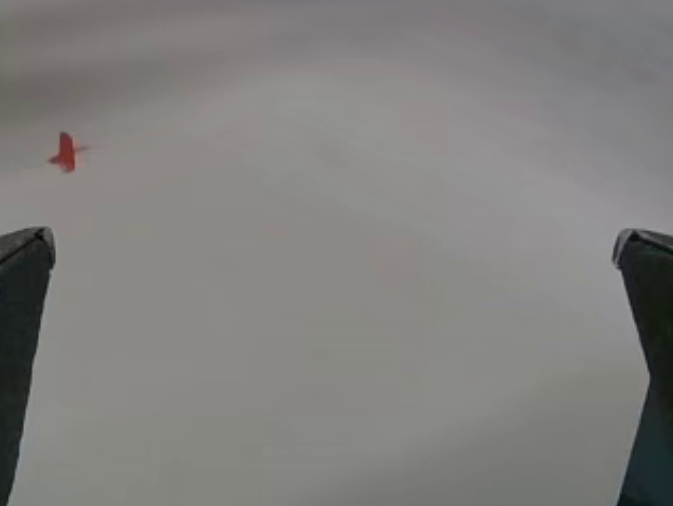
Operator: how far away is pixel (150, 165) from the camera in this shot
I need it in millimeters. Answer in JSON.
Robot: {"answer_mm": 239}
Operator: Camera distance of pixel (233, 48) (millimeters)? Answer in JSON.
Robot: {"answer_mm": 282}
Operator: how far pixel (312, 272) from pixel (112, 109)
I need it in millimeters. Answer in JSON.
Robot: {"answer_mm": 81}
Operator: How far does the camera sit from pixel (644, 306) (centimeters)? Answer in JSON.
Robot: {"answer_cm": 9.9}
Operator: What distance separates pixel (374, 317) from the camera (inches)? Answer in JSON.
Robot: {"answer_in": 8.8}
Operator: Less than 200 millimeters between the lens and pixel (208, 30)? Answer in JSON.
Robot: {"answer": false}
